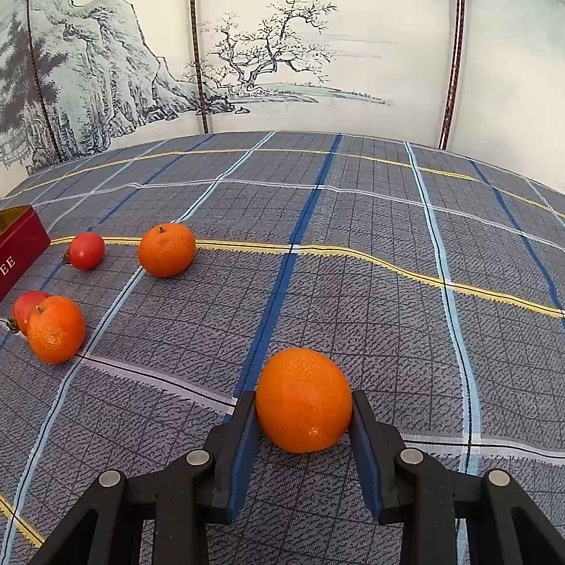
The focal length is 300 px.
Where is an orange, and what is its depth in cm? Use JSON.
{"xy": [303, 392], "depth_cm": 9.8}
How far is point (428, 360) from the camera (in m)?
0.141
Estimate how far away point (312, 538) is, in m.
0.092
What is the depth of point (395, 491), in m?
0.066
